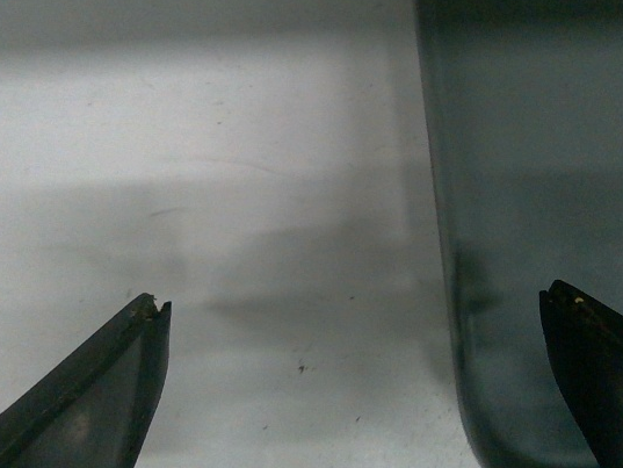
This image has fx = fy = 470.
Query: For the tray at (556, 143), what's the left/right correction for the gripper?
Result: 5.4 cm to the right, roughly.
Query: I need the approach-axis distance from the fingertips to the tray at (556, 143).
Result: Approx. 3.6 cm.
